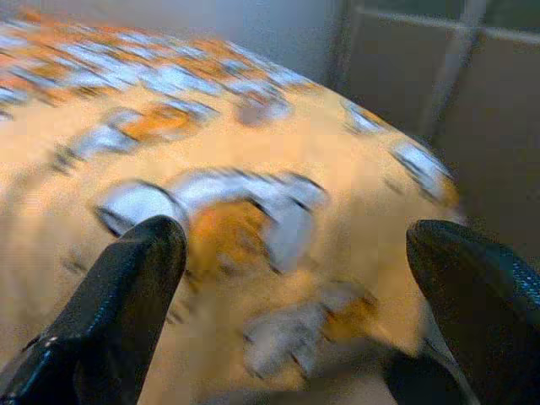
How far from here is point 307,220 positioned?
0.486 metres

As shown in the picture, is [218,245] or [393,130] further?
[393,130]

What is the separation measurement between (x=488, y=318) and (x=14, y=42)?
1236 mm

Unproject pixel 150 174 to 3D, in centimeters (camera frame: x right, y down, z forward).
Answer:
(-15.1, -3.2, 43.3)

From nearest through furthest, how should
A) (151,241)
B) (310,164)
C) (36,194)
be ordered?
(151,241) < (36,194) < (310,164)

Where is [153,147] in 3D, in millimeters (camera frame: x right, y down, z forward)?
(-161, -72, 472)

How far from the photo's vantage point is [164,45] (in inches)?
46.55

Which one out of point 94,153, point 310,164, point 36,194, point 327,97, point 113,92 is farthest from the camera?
point 327,97

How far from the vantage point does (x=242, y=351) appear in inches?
20.28

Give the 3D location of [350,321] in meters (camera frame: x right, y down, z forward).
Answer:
(0.147, 0.224, 0.627)

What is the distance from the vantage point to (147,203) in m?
0.405

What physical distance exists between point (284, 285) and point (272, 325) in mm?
67

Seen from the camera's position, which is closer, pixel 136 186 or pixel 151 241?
pixel 151 241

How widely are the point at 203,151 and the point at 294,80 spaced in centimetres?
49.9

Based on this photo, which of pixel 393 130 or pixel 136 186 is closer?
pixel 136 186

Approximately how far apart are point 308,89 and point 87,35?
0.834 meters

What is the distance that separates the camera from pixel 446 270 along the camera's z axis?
85mm

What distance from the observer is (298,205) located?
479 mm

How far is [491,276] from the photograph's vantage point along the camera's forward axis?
0.231 ft

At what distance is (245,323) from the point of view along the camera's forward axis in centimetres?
49.8

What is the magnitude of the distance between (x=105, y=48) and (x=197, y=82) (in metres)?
0.450

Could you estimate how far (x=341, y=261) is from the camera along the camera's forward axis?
537 mm

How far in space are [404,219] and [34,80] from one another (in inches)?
29.20
